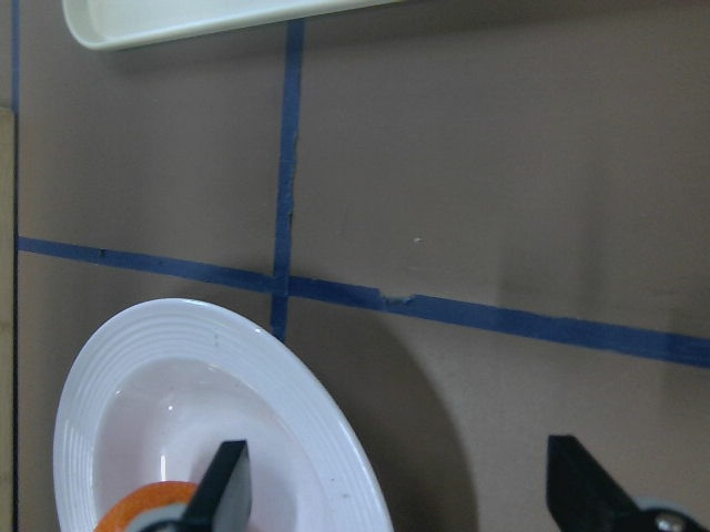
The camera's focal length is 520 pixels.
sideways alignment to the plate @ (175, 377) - left: 10 centimetres
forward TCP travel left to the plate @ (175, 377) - 10 centimetres
